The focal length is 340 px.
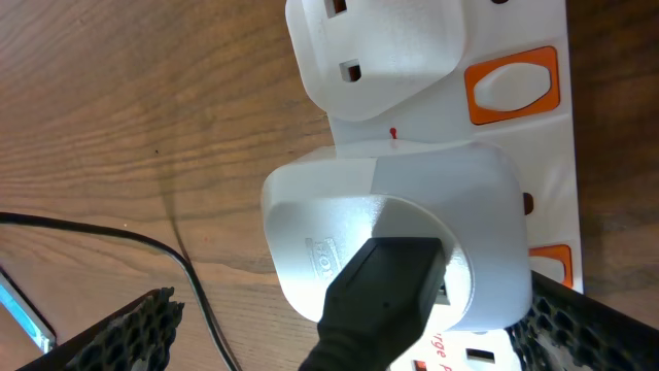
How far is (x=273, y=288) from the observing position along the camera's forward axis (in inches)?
7.51

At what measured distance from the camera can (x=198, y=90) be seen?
16.5cm

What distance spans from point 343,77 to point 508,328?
0.079m

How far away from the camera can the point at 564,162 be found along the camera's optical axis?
3.40 inches

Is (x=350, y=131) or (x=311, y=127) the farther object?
(x=311, y=127)

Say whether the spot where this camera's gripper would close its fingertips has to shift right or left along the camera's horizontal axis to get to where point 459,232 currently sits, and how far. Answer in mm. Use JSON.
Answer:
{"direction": "right", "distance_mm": 26}

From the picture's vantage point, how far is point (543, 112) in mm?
84

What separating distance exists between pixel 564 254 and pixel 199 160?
16.7cm

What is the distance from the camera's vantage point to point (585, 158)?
0.100 m

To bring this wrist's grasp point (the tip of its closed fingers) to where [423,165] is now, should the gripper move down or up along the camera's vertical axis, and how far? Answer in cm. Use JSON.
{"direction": "up", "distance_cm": 3.9}

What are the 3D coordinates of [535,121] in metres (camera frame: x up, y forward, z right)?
(0.016, 0.084, 0.053)

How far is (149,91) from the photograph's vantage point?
182mm

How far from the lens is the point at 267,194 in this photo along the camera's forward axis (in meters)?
0.093

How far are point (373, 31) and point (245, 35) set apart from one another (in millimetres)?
74

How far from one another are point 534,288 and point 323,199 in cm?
5.5

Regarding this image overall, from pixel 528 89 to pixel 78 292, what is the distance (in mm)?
415

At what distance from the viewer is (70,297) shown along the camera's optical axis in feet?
1.150

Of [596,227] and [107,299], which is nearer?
[596,227]

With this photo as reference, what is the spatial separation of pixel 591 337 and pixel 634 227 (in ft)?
0.197

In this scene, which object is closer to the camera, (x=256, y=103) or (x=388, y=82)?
(x=388, y=82)

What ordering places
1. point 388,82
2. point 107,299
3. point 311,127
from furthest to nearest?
1. point 107,299
2. point 311,127
3. point 388,82

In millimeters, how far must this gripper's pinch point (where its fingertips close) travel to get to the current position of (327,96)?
62

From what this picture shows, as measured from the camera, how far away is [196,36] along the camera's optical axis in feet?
0.507

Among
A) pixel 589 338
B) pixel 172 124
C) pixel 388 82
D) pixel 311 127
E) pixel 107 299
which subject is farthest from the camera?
pixel 107 299

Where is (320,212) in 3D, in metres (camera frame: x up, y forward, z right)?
(-0.007, 0.080, -0.001)

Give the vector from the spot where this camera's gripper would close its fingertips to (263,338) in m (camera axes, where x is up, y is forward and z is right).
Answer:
(-0.064, 0.118, -0.040)

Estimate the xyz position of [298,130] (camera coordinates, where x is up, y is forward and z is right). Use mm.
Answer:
(23, 146, -12)
